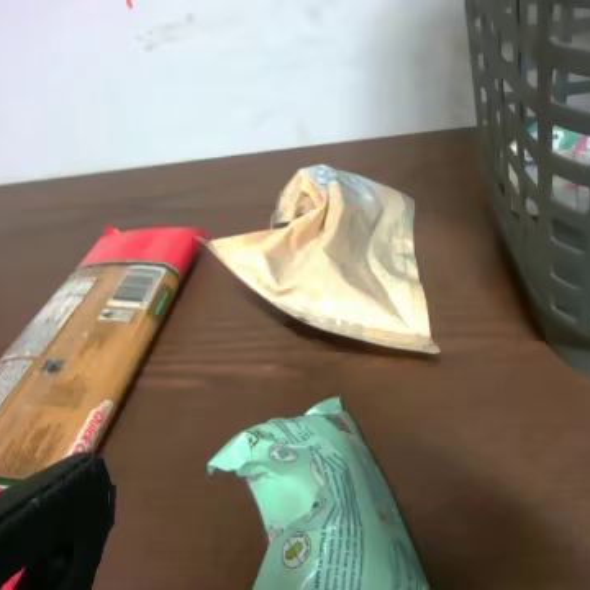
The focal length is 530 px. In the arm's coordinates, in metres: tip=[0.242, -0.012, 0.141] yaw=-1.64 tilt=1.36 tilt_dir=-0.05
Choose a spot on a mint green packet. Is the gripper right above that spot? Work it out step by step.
Mint green packet: at (338, 540)
Going straight down, the gripper lands: below the image
Error right in the image ≈ -0.021 m
Error up in the image ≈ 0.045 m
Image right, in the arm's axes = (cos(yaw), sin(yaw)) = (cos(-1.64), sin(-1.64)) = (-0.069, -0.998)
Image up, in the arm's axes = (-sin(yaw), cos(yaw)) = (0.998, -0.069)
Move = error right × image right + error up × image up = -0.021 × (-0.069, -0.998) + 0.045 × (0.998, -0.069) = (0.046, 0.018) m
Goal = tip + move = (0.242, -0.012) + (0.046, 0.018) = (0.288, 0.006) m
Length of the move = √(0.046² + 0.018²) = 0.049 m
Lined up (within 0.02 m)? 0.049 ≥ 0.02, so no
